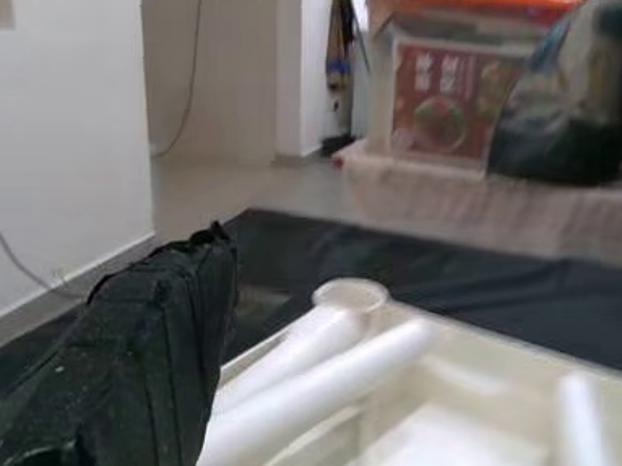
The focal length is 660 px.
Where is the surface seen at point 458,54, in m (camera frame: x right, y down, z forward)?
(0.235, -0.284, 1.014)

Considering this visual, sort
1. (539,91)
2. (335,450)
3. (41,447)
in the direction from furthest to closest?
(539,91), (335,450), (41,447)

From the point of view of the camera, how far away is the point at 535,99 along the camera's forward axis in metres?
0.960

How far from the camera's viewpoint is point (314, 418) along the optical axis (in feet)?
1.128

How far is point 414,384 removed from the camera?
0.401 m

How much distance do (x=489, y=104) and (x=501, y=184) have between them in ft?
0.421

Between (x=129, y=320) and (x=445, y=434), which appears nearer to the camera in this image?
(x=129, y=320)

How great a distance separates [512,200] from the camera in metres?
1.014

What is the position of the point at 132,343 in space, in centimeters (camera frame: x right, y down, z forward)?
(-1.9, 1.2, 7.5)

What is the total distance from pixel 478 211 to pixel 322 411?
0.753 meters

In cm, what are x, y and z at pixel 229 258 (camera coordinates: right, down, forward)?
(-1.2, 0.4, 10.7)

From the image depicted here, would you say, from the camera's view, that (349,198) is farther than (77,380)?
Yes

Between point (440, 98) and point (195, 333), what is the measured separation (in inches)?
39.76

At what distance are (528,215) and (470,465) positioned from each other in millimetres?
718

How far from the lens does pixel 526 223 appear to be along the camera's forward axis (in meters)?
1.014

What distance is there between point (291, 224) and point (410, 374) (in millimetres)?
403

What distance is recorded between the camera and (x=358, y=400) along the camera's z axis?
369 millimetres

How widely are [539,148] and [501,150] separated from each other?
0.062m

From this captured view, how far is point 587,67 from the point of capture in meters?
0.932

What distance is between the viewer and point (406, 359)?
393 mm

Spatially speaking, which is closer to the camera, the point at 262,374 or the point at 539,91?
the point at 262,374

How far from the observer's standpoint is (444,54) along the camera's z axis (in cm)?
102.4

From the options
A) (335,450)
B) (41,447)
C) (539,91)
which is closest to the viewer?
(41,447)
